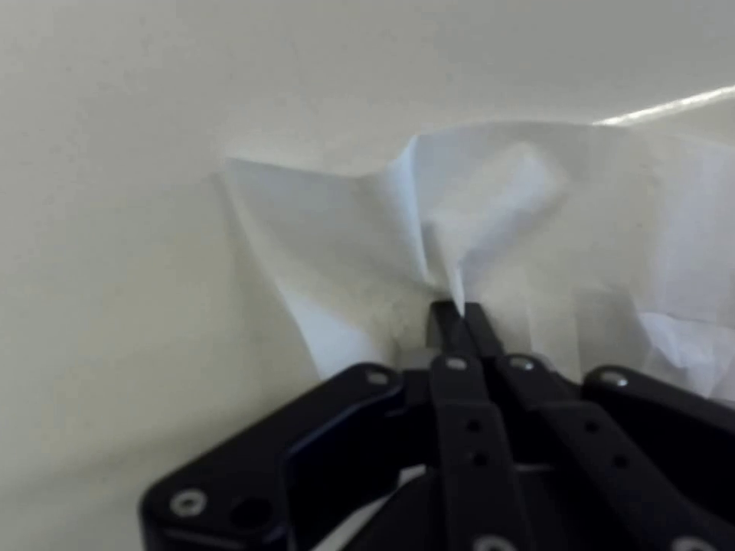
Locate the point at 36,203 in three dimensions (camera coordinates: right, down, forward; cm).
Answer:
(-8.5, -1.8, 14.1)

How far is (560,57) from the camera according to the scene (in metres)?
0.162

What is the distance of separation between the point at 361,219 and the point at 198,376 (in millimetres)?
65

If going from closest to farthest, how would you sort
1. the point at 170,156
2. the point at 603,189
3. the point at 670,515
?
1. the point at 670,515
2. the point at 170,156
3. the point at 603,189

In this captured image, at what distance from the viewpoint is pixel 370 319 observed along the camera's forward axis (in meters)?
0.167

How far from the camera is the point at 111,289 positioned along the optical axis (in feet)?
0.491

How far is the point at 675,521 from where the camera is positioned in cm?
7.4

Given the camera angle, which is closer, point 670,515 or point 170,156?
point 670,515

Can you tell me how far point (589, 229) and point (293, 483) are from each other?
0.118 m

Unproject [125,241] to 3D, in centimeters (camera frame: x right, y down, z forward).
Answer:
(-6.5, -0.9, 14.8)

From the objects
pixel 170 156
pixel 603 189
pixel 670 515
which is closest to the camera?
pixel 670 515

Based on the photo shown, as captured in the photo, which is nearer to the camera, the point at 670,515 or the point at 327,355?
the point at 670,515

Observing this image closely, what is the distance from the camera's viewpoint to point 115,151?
14.3 cm

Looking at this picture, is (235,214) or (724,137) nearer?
(235,214)

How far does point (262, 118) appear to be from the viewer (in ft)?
0.488

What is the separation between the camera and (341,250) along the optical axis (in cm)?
16.1

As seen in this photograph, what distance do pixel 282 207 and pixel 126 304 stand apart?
0.164 feet

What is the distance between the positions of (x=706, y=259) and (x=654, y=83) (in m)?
0.055

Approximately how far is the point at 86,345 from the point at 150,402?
0.078 feet

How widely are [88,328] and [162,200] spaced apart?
0.041 metres

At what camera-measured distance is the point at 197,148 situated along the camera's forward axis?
0.147 m

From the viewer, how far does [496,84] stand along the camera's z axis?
0.526 feet

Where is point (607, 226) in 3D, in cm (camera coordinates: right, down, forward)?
(7.1, -1.5, 16.9)
